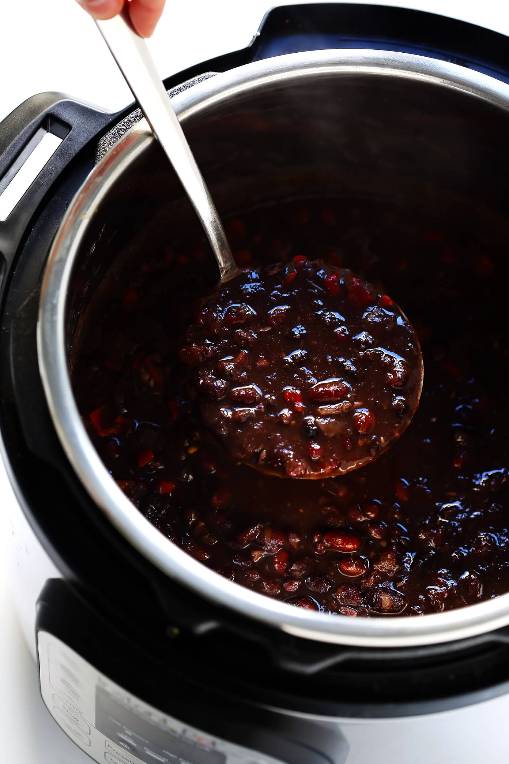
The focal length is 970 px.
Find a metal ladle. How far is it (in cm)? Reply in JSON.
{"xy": [176, 143], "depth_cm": 40.1}
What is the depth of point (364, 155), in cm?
48.5
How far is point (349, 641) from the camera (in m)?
0.32
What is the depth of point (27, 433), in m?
0.35
